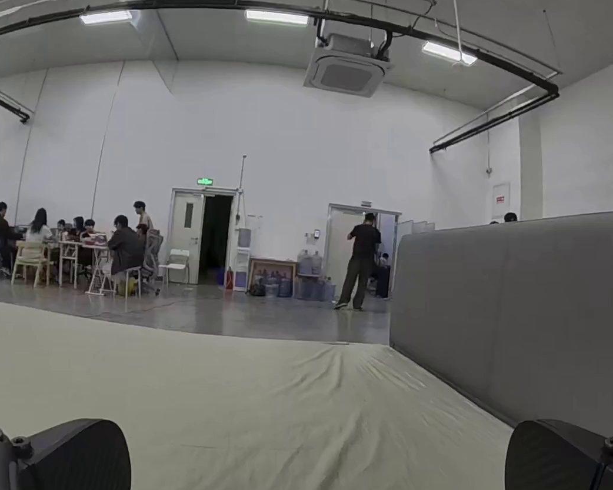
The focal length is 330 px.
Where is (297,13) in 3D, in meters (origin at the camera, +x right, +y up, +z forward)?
(-0.129, 2.812, 3.443)

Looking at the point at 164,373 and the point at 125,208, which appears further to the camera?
the point at 125,208

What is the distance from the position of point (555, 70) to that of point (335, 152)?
4928mm

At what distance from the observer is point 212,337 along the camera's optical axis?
1352 mm

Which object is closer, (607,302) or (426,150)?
(607,302)

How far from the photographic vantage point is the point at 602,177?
4.93 m

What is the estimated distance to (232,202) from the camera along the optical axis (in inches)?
281.70

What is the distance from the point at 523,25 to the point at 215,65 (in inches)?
260.96

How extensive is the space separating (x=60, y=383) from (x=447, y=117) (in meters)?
9.22

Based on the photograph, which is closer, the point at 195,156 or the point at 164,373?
the point at 164,373

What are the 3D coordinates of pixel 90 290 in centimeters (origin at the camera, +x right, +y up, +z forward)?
(-335.9, -67.7, 448.5)

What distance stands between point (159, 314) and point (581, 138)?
340.39 inches

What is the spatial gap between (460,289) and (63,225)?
7.47 meters

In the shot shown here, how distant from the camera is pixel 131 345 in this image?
3.530 ft

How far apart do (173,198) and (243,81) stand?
3.18m

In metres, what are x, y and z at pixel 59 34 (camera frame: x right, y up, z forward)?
(-5.572, 4.795, 5.193)

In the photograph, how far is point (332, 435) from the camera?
0.63 metres

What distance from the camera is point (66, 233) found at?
523.1 cm

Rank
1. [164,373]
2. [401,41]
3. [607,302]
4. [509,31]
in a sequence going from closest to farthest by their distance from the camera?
[607,302] < [164,373] < [509,31] < [401,41]

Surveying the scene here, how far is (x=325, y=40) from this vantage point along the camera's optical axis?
372.6 cm

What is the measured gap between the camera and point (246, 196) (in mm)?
7213

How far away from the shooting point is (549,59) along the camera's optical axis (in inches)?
193.24

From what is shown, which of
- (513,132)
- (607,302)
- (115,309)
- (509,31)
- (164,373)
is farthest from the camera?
(513,132)
